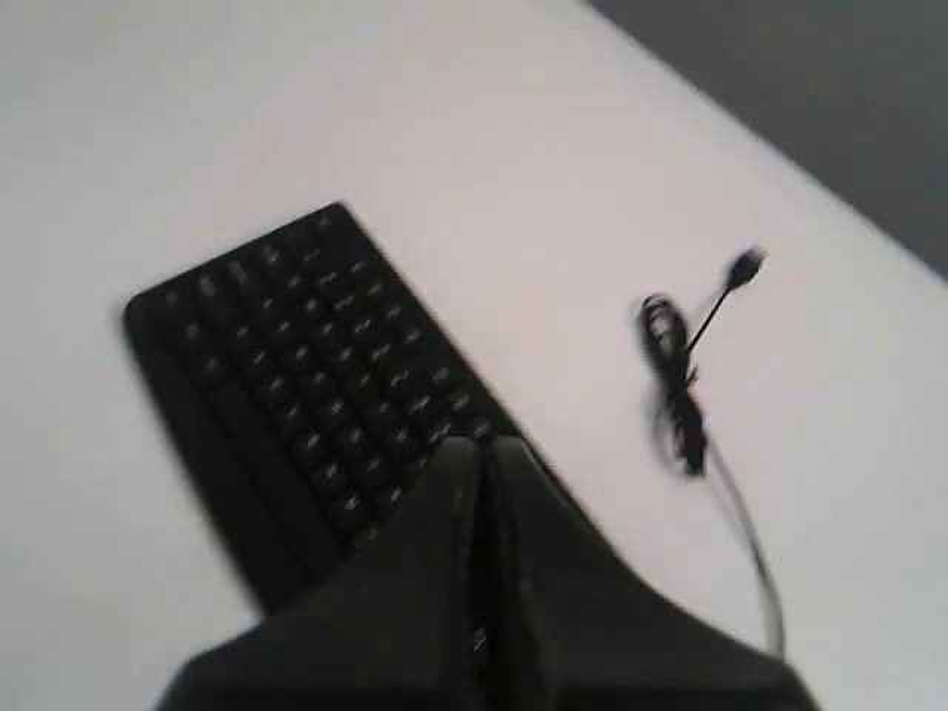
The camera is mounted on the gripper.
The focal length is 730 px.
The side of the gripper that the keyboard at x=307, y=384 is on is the left.
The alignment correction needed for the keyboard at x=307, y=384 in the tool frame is 3.4 inches left and 3.5 inches down.
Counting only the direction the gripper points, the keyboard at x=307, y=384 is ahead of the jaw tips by 9.8 inches.
